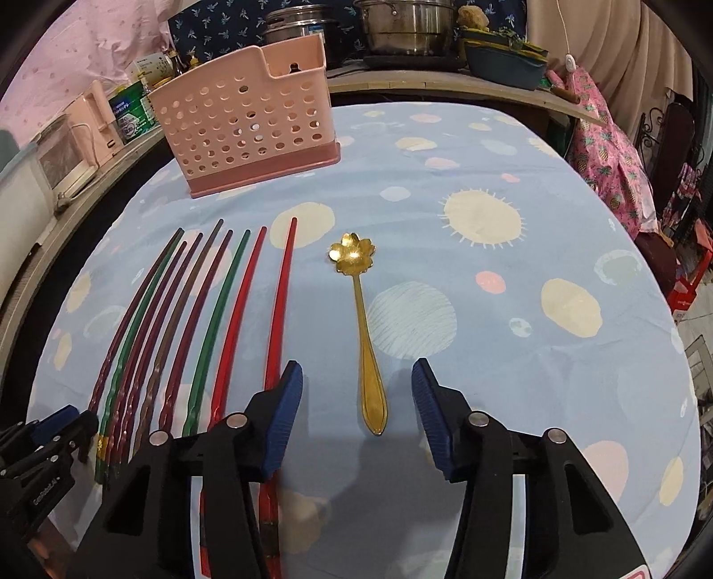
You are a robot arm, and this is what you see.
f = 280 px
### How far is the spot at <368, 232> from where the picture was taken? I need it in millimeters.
Approximately 188 millimeters.

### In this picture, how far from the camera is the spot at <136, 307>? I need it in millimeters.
Looks like 180 millimeters.

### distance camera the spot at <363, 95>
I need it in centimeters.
Depth: 45.9 centimeters.

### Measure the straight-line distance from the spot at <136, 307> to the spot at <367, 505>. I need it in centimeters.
Estimated: 22.7 centimeters.

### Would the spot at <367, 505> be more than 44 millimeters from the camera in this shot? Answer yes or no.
Yes

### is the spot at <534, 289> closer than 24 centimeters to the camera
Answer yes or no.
Yes

